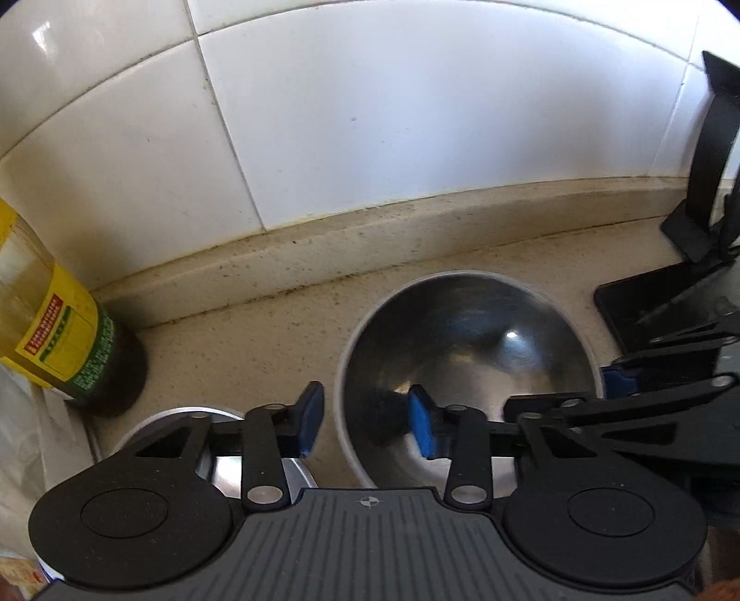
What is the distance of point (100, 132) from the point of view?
0.111 m

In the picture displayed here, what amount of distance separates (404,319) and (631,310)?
172mm

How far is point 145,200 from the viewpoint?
0.154 metres

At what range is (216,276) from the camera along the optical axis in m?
0.197

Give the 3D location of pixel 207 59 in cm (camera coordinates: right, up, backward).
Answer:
(-6.9, 10.8, -10.6)

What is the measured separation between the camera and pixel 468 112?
0.157 m

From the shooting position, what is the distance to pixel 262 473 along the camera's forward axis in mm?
68

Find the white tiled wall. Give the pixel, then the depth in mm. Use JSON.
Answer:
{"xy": [416, 116], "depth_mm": 155}

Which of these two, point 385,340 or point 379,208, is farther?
point 379,208

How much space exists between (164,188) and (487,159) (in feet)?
0.611

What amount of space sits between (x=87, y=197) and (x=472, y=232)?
239 millimetres

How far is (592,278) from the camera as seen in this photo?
0.212 meters

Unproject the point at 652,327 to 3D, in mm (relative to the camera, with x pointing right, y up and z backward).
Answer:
(200, -10, -182)

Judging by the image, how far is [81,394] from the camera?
14.5 cm

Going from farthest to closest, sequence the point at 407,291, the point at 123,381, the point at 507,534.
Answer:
the point at 123,381
the point at 407,291
the point at 507,534

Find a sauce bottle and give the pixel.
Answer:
(69, 342)

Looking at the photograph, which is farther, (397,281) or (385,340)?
(397,281)

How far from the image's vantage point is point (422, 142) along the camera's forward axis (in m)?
0.169

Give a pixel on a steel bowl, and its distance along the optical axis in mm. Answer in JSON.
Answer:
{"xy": [467, 352], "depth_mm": 166}

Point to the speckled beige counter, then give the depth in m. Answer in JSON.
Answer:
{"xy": [259, 342], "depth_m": 0.206}

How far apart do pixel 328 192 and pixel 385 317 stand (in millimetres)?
84
